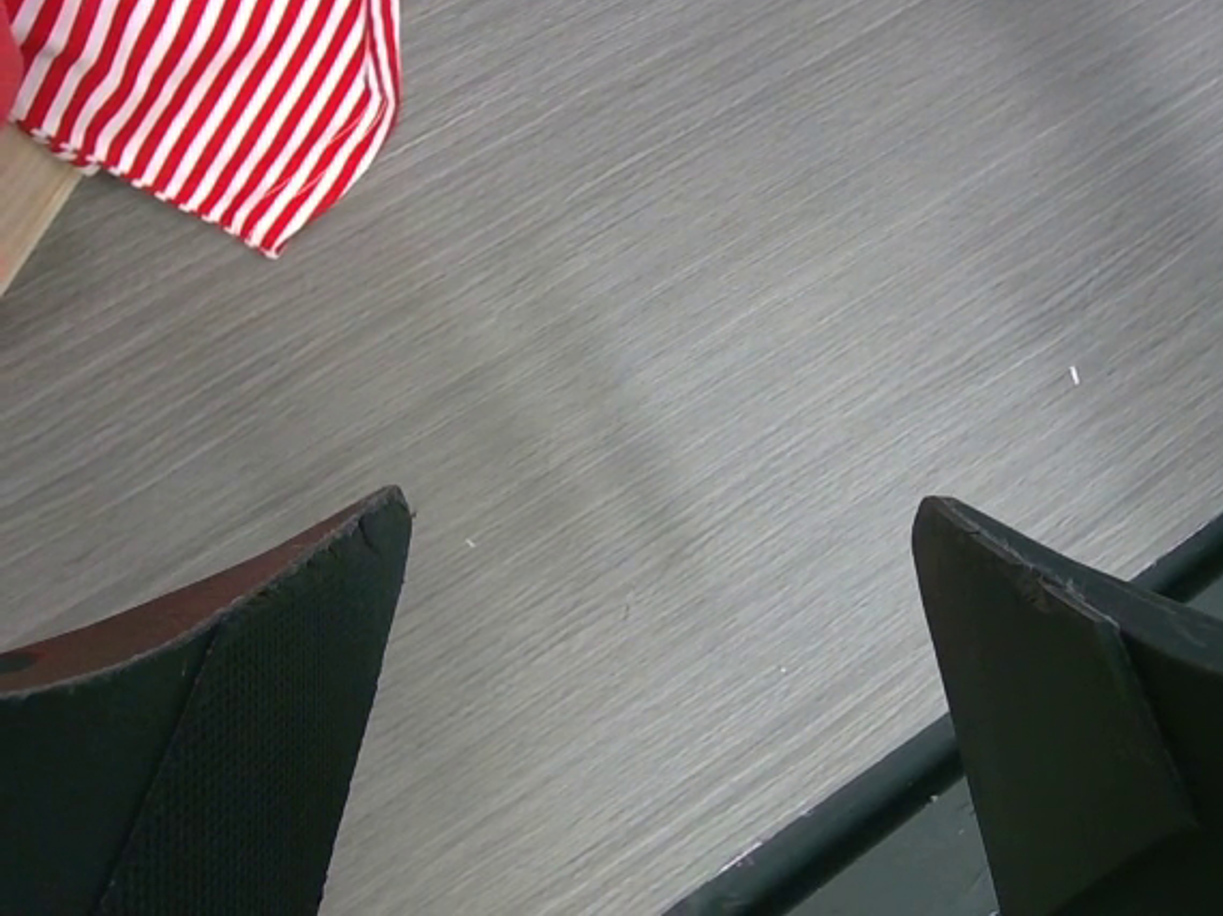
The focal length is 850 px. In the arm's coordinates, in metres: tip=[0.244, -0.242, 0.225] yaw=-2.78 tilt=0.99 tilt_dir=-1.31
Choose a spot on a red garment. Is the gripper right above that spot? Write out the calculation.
Red garment: pixel (207, 35)
Spot straight below the gripper: (600, 502)
Offset right in the image ≈ -0.145 m
Offset up in the image ≈ 0.166 m
Image right, in the arm's axes = (cos(yaw), sin(yaw)) = (cos(-2.78), sin(-2.78)) = (-0.935, -0.354)
Image up, in the arm's axes = (-sin(yaw), cos(yaw)) = (0.354, -0.935)
Move = offset right · image right + offset up · image up = -0.145 · (-0.935, -0.354) + 0.166 · (0.354, -0.935) = (0.194, -0.104) m
Goal = tip + move = (0.244, -0.242) + (0.194, -0.104) = (0.438, -0.346) m
Distance to move = √(0.194² + (-0.104)²) = 0.220 m
Lined up (within 0.02 m)? 0.220 ≥ 0.02, so no
